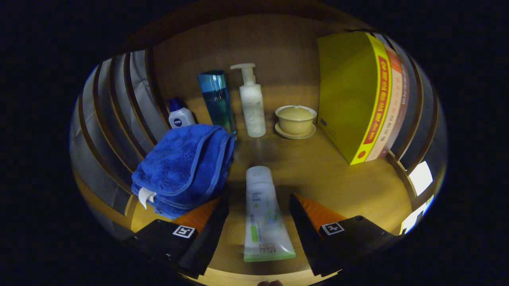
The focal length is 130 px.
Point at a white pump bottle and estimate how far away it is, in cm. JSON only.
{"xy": [251, 103], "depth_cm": 25.5}
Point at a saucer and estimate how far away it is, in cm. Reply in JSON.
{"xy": [295, 136], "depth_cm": 28.5}
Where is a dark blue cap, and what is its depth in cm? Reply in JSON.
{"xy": [175, 104], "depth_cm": 24.3}
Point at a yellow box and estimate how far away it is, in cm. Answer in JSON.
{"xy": [350, 95], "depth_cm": 16.5}
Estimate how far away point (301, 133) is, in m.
0.282
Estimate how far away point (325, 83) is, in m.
0.229
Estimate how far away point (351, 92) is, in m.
0.158
